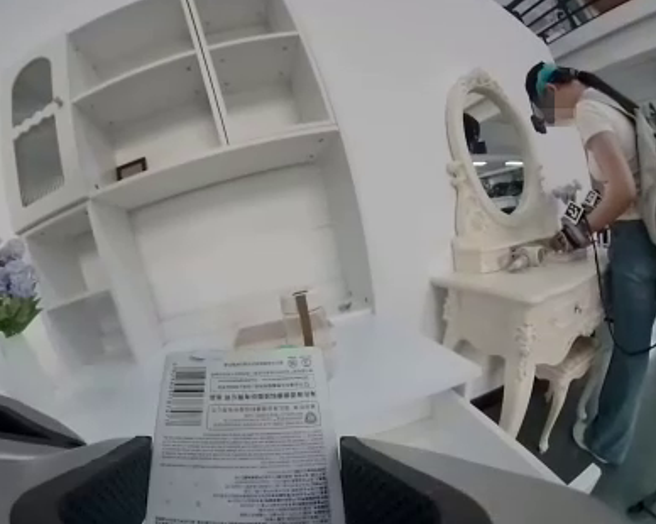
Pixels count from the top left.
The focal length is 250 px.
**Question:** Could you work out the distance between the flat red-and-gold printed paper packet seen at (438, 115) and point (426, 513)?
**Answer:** No flat red-and-gold printed paper packet visible

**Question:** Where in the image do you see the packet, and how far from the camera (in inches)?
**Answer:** (244, 470), 2.5 inches

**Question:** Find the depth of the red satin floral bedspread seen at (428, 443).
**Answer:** Not found

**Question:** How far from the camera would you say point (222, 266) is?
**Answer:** Approx. 32.8 inches

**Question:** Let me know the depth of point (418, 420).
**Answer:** Approx. 17.3 inches

